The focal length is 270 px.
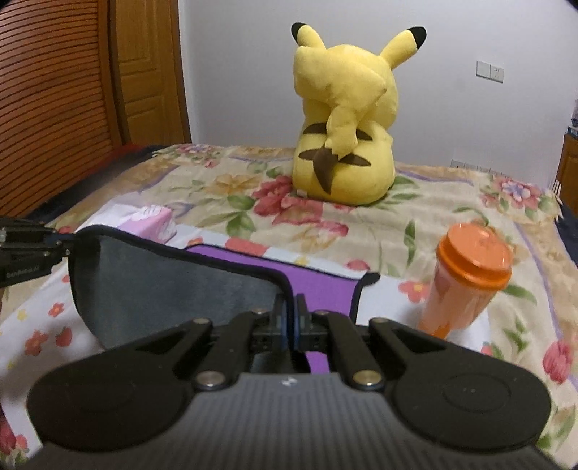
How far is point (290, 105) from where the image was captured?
1479 millimetres

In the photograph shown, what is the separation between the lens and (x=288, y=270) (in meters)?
0.372

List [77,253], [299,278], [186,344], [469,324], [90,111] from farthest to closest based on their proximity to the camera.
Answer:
[90,111], [299,278], [469,324], [77,253], [186,344]

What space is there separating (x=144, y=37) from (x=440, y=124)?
1.862 metres

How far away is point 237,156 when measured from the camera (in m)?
0.858

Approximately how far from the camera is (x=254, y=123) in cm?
163.3

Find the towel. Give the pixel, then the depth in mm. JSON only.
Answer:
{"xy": [321, 289], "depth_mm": 343}

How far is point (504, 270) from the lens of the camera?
0.171 m

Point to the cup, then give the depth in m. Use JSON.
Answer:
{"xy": [466, 286], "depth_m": 0.186}

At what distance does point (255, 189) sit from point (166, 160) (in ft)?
1.258

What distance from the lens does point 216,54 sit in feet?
4.645

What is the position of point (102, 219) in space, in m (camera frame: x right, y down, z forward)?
(-0.324, -0.031, 0.375)

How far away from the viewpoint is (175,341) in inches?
3.01

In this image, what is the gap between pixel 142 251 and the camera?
0.179 m

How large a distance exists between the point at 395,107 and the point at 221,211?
460mm

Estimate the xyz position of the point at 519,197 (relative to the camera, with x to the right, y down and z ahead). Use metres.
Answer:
(0.670, -0.118, 0.564)

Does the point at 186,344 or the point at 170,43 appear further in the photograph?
the point at 170,43

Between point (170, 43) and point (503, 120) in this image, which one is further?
point (170, 43)

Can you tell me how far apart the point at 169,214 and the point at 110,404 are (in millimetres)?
440
